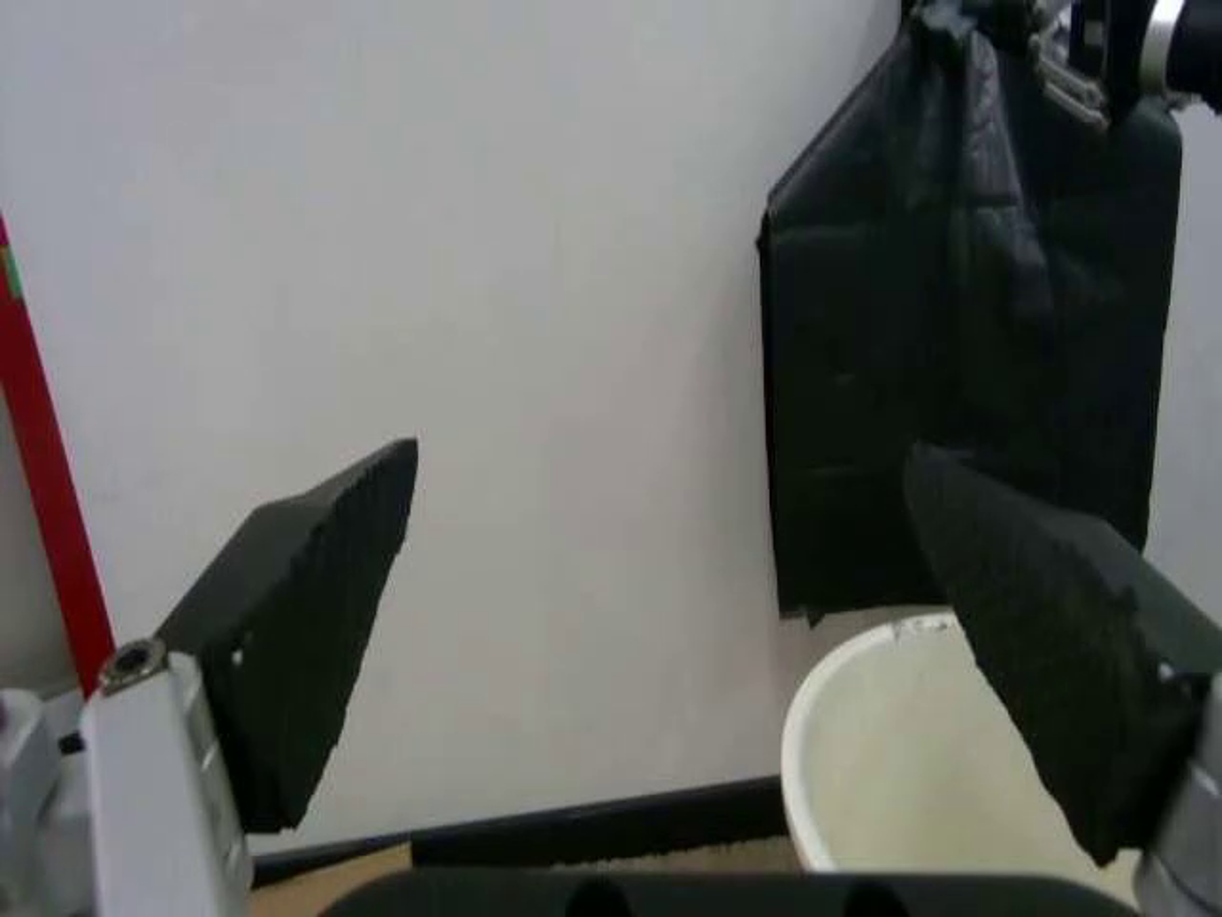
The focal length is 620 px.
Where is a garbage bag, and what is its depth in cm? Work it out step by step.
Pixel: (969, 247)
Opposite edges: (763, 300), (1161, 333)
Apparent span = √((1161 − 763)² + (333 − 300)²) = 399 px
Real span ≈ 30.3 cm
Distance from the camera = focal length × real span / apparent span = 620 × 30.3 / 399 = 47.1 cm
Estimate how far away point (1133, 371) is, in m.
0.477
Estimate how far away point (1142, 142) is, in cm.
44.4
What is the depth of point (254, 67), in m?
0.488
